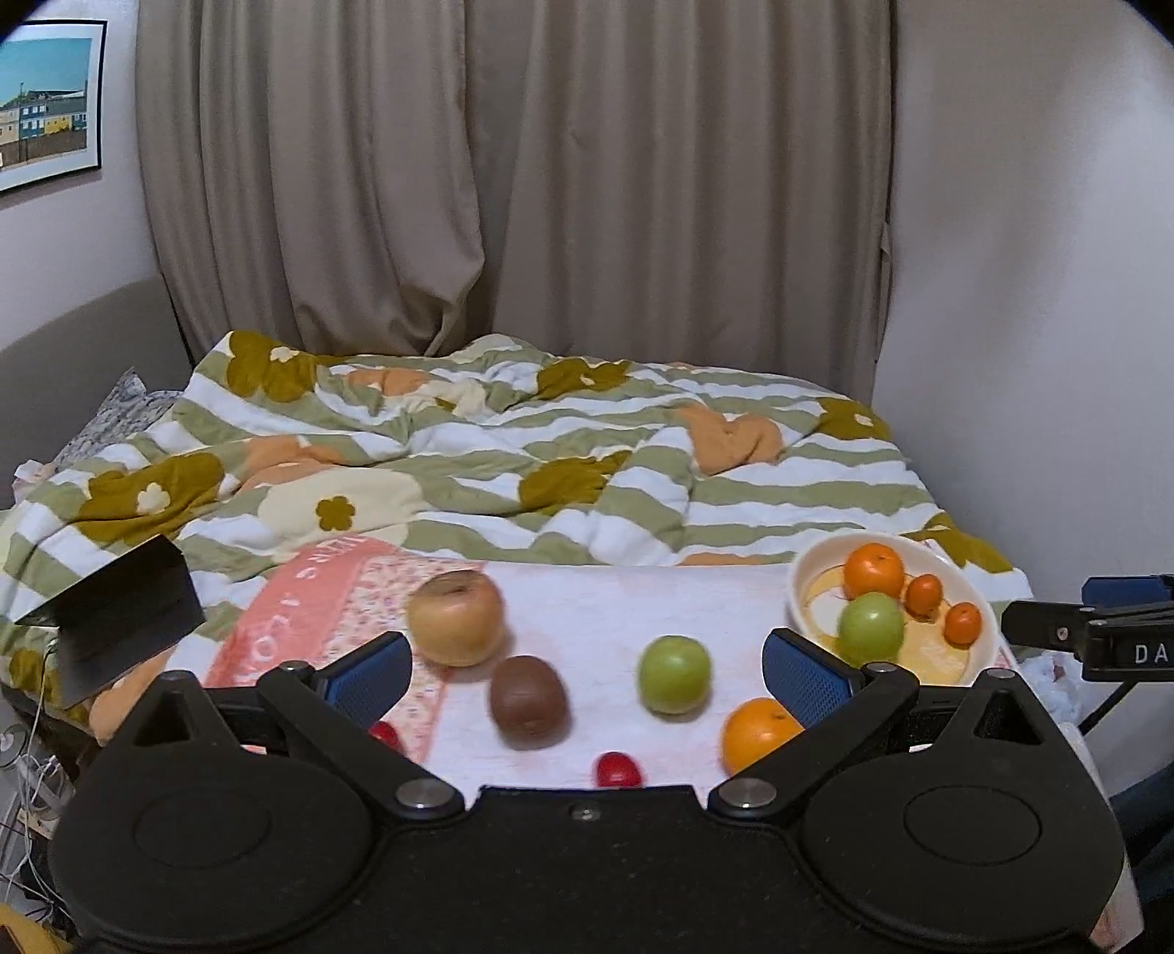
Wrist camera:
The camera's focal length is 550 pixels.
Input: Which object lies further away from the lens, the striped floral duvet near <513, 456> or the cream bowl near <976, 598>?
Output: The striped floral duvet.
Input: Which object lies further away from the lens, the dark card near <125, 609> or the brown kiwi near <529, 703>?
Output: The dark card.
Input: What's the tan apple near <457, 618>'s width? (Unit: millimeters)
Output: Somewhere near 70mm.
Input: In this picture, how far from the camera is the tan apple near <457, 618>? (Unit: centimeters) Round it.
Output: Its depth is about 36cm.
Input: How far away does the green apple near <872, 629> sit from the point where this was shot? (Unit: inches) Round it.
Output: Looks like 14in.
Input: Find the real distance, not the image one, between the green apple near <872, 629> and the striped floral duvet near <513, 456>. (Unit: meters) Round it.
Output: ~0.72m
